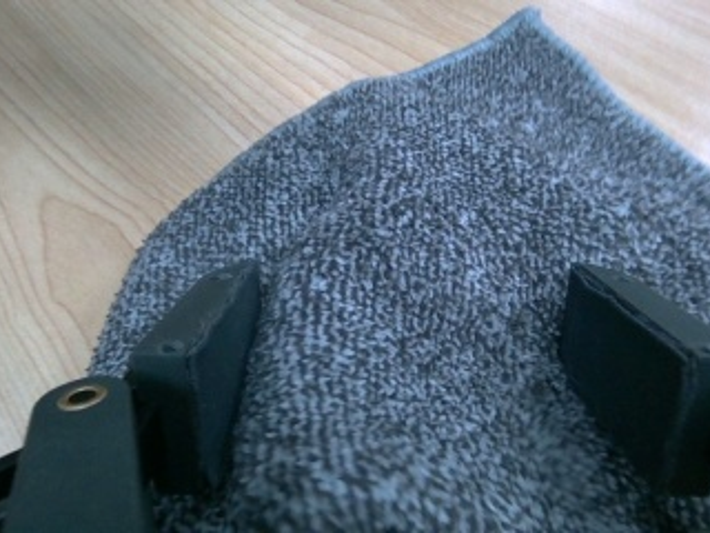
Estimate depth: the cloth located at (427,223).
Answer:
That's 9.8 centimeters.
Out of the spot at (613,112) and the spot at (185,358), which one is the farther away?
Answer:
Farther: the spot at (613,112)
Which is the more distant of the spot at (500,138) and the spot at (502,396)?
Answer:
The spot at (500,138) is the more distant one.
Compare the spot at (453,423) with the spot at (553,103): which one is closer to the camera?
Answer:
The nearer one is the spot at (453,423).
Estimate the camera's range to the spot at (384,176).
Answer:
The camera is 10.3 centimeters from the spot at (384,176).
